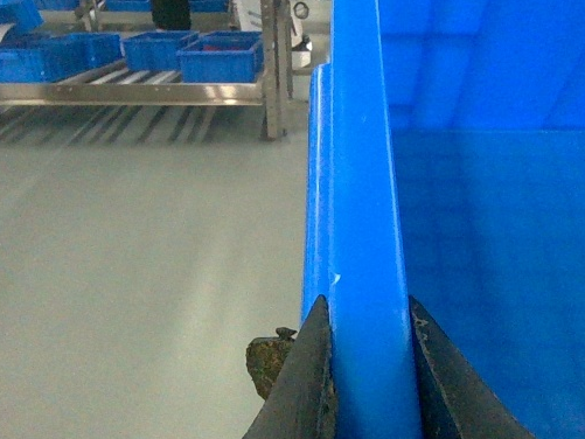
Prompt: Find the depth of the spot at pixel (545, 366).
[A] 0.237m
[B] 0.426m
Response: [A] 0.237m

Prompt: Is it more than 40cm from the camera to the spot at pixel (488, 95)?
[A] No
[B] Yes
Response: [A] No

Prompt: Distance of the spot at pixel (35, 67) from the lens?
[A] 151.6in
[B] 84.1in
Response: [B] 84.1in

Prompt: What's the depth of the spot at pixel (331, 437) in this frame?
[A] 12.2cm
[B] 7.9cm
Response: [B] 7.9cm

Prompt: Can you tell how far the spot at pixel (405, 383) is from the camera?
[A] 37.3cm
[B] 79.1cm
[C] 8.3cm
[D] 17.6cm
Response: [C] 8.3cm

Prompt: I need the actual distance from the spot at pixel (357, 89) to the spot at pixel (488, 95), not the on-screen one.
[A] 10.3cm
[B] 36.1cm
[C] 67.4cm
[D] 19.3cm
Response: [D] 19.3cm

